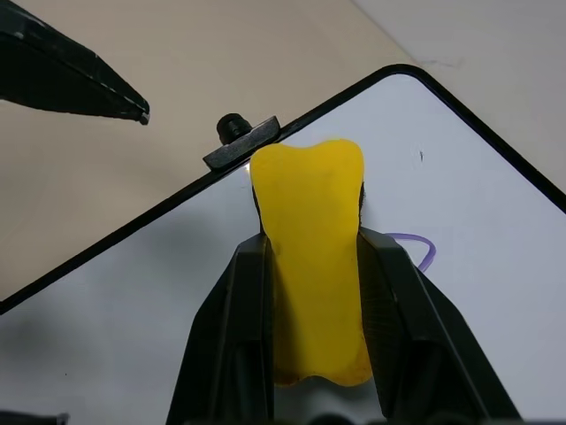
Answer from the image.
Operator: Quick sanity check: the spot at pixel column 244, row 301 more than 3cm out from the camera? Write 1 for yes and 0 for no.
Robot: 1
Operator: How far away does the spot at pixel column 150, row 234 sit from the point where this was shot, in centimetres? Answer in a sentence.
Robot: Looking through the camera, the spot at pixel column 150, row 234 is about 13cm away.
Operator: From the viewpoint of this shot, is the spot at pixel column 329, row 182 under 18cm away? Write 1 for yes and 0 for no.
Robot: 1
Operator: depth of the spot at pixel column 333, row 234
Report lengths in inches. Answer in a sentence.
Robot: From the lens, the spot at pixel column 333, row 234 is about 4in away.
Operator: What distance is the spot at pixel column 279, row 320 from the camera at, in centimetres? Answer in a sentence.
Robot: The spot at pixel column 279, row 320 appears at a camera distance of 9cm.
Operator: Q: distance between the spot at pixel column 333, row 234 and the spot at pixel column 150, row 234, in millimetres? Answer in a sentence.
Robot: The vector from the spot at pixel column 333, row 234 to the spot at pixel column 150, row 234 has a length of 68mm.
